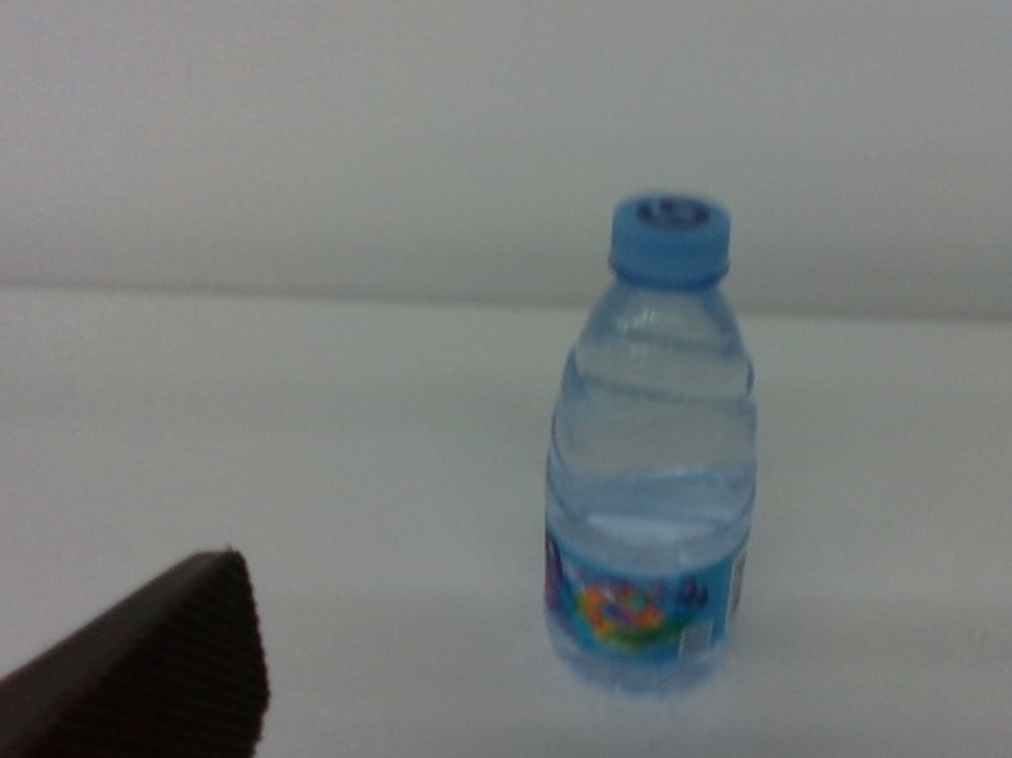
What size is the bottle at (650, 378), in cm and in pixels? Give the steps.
Actual size ≈ 16.7 cm
Edge pixels: (650, 196), (650, 693)
Size in pixels = 693 - 196 = 497 px
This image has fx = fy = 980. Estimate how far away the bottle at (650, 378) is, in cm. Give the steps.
Depth = focal length × actual size / size in pixels = 980 × 16.7 / 497 = 32.9 cm
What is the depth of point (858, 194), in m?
0.589
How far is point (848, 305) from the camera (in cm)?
62.7
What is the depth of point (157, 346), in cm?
51.7
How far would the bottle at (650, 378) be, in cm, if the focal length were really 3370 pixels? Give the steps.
Depth = focal length × actual size / size in pixels = 3370 × 16.7 / 497 = 113.2 cm
